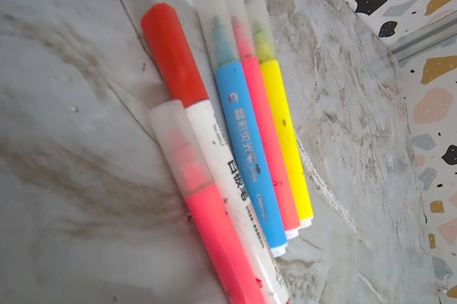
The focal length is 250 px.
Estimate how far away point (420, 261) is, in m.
0.36
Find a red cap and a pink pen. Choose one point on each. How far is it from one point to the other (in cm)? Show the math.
Red cap: pixel (162, 27), depth ≈ 10.3 cm
Pink pen: pixel (172, 128), depth ≈ 10.5 cm
Offset across the image ≈ 3.9 cm
Depth offset = 10.5 − 10.3 = 0.2 cm
Distance = √(offset across the image² + depth offset²) = √(3.9² + 0.2²) = 3.9 cm
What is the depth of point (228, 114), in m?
0.13
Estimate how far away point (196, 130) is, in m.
0.11
